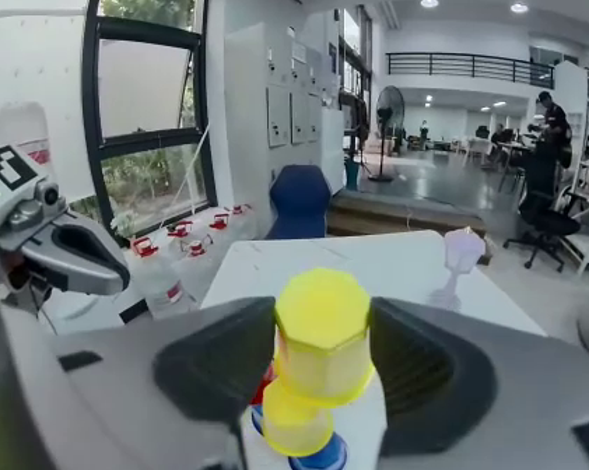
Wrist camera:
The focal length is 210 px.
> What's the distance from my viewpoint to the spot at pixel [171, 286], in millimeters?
around 1223 millimeters
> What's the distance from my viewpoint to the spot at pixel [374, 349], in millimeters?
around 110 millimeters
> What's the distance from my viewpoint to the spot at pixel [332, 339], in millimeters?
around 109 millimeters
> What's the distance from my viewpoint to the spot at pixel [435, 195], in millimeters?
around 2490 millimeters
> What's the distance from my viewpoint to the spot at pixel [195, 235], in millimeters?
around 1304 millimeters
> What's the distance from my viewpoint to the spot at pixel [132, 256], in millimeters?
around 1221 millimeters
